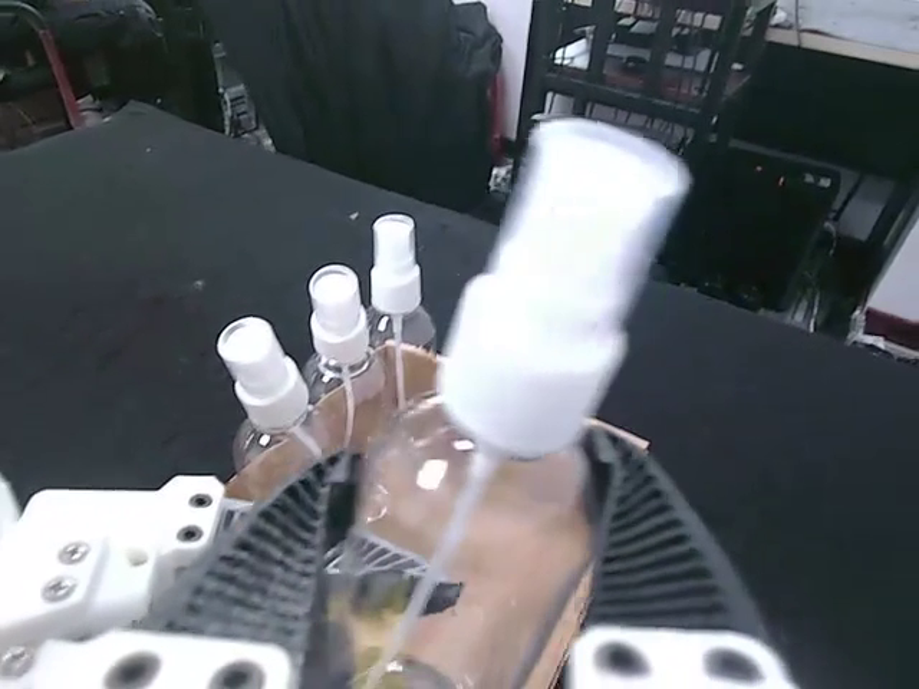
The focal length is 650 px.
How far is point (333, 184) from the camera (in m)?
0.564
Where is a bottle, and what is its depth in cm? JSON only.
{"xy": [441, 474], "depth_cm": 10.3}
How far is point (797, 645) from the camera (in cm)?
28.9
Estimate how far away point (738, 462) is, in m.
0.362
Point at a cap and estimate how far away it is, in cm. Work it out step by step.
Position in the image: (273, 394)
Edges: (234, 389), (290, 359)
Apparent size = √((290 − 234)² + (389 − 359)²) = 64 px
True size ≈ 2.0 cm
Distance = focal length × true size ÷ apparent size = 650 × 2.0 ÷ 64 = 20.3 cm
